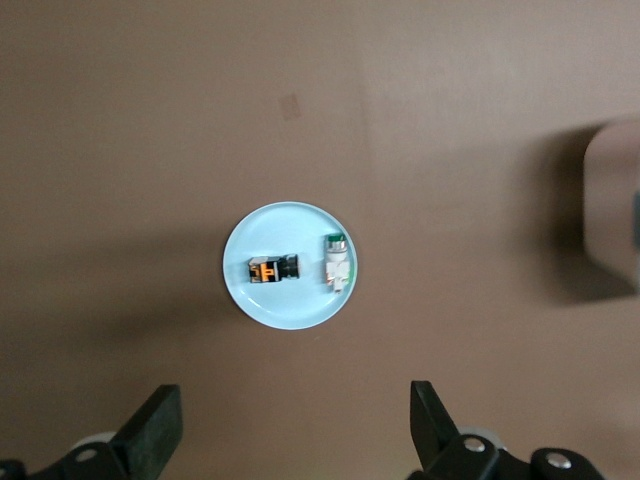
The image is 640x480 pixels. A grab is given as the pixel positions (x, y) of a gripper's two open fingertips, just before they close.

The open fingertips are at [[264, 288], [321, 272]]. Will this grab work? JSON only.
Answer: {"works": false, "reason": "slips"}

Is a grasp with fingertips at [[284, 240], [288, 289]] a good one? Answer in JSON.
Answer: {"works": true}

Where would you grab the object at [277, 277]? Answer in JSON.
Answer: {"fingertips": [[245, 271], [305, 261]]}

